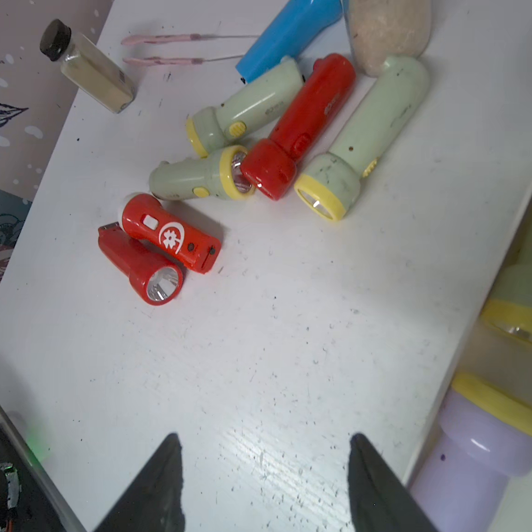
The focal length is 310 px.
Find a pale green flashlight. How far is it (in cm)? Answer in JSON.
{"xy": [327, 184], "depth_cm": 22.6}
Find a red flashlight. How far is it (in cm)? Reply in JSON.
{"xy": [269, 170], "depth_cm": 25.9}
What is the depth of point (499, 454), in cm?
15.0
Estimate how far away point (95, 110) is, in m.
0.50
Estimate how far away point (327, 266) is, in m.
0.26
